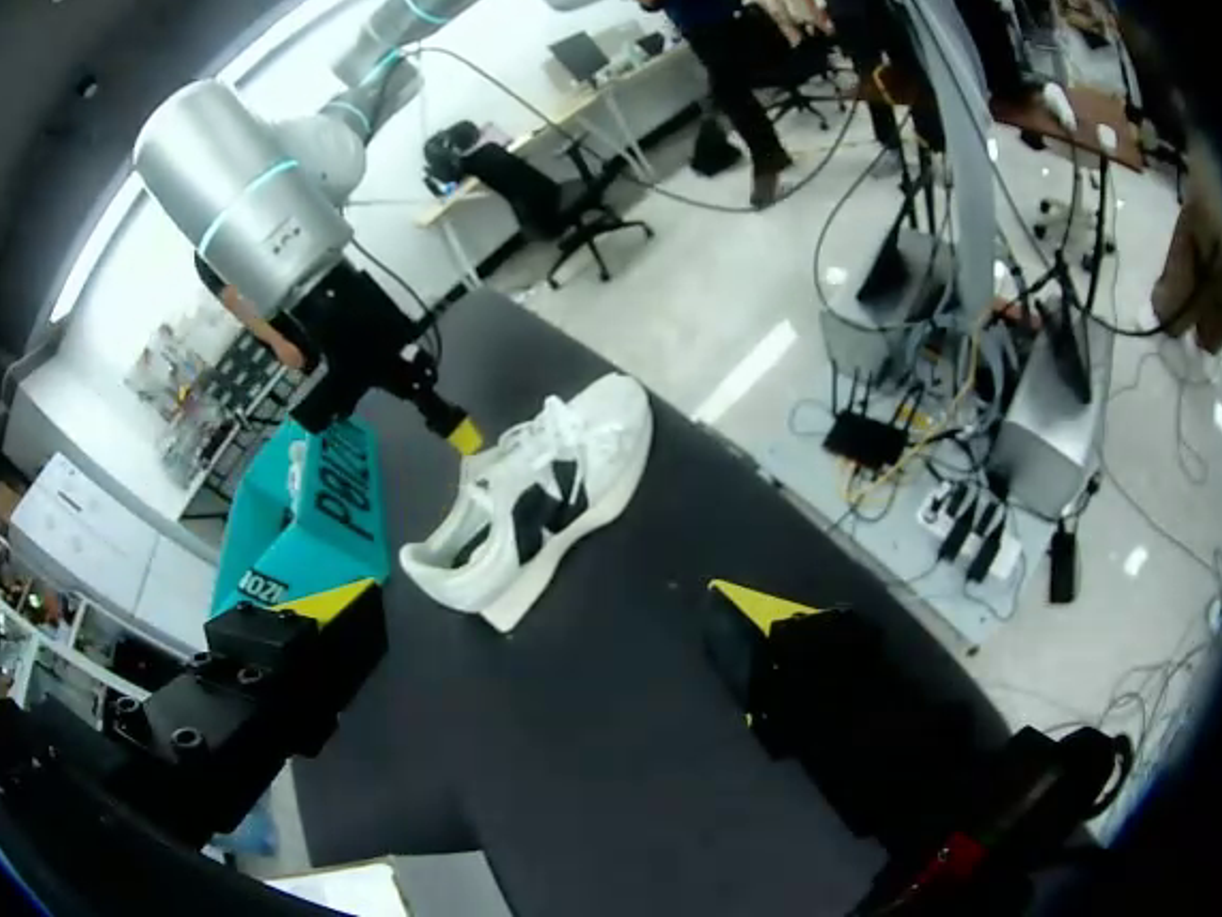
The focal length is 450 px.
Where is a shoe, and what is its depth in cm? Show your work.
Location: (560, 473)
Edge pixels: (437, 600), (639, 385)
Span in pixels = sqrt((639 - 437)**2 + (600 - 385)**2) = 295 px
Real span ~ 27.5 cm
Depth = focal length * real span / span in pixels = 450 * 27.5 / 295 = 41.9 cm
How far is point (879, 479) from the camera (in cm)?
81.0
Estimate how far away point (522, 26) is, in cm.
247.0
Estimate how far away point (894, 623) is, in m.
0.215
